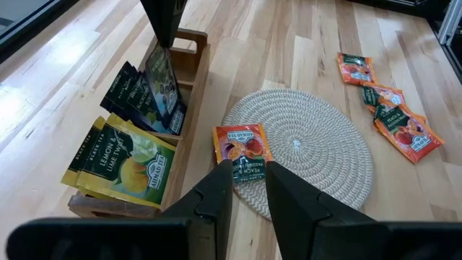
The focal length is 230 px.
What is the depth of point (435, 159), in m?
0.320
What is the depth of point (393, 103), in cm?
36.1
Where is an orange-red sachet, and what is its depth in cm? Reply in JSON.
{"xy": [242, 147], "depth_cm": 28.0}
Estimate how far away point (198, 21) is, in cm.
44.1
